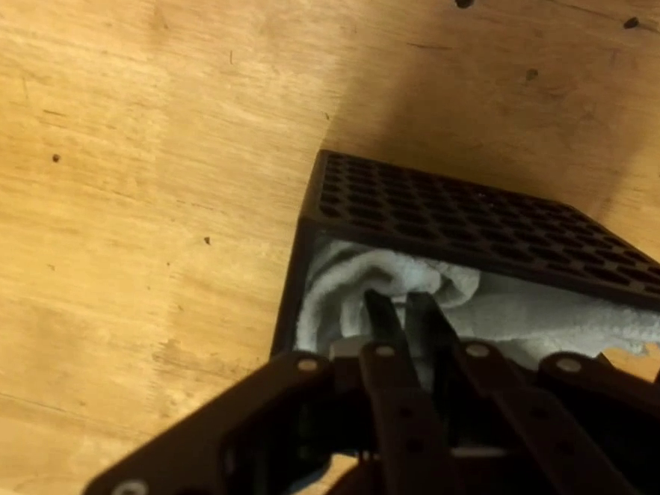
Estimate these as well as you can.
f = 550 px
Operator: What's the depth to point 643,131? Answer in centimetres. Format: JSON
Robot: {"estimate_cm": 28.1}
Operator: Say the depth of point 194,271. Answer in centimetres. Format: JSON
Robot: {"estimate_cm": 31.3}
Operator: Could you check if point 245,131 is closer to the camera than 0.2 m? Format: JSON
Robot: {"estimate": false}
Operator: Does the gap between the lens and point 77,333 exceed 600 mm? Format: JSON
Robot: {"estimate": false}
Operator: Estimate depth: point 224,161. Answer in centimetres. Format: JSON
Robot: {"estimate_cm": 29.2}
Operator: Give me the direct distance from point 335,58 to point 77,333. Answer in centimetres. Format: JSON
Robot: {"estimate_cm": 22.2}
